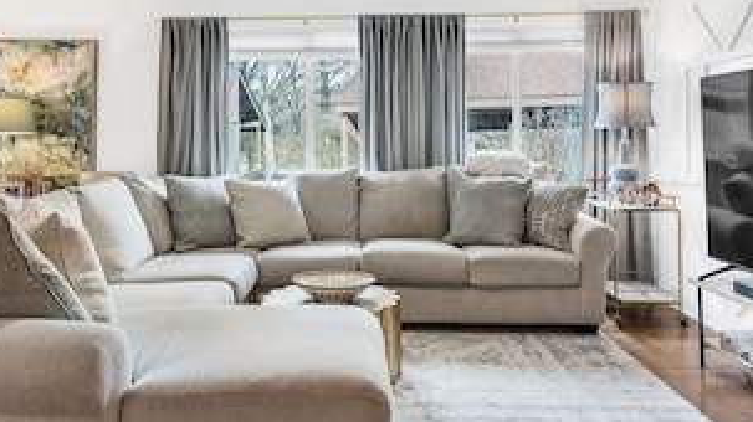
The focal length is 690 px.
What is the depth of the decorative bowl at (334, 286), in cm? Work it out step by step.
Edges: (292, 282), (375, 282)
True span ≈ 37.5 cm
Span in pixels = 375 - 292 = 83 px
Distance from the camera = focal length * true span / span in pixels = 690 * 37.5 / 83 = 311.7 cm
